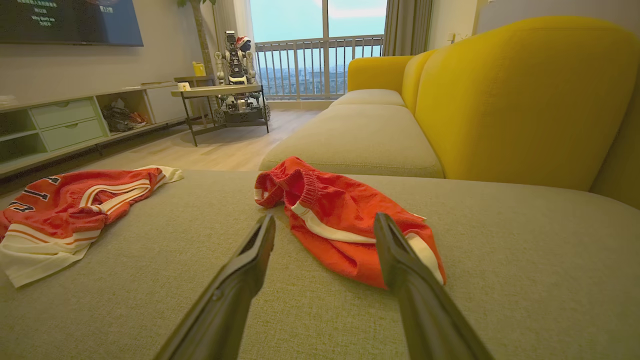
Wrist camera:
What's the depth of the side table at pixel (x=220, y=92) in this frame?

Depth: 211 cm.

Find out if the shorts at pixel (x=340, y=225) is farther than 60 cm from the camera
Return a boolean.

False

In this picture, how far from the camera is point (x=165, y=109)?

The depth is 250 cm.

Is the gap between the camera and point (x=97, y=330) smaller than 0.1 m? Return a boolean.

False

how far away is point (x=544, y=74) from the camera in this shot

Depth: 48 cm.

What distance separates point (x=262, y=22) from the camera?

Depth: 382 cm.

